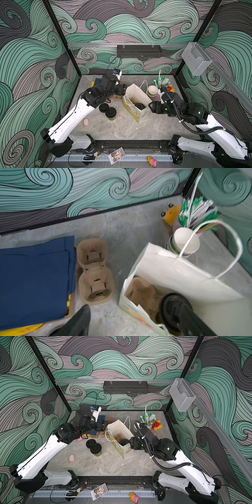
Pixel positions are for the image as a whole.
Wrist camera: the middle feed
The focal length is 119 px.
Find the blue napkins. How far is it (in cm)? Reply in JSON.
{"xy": [28, 278], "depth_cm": 36.3}
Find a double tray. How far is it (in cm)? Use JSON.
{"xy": [94, 271], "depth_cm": 40.2}
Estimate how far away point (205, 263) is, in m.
0.558
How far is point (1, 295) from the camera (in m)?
0.330
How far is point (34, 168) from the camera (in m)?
0.404
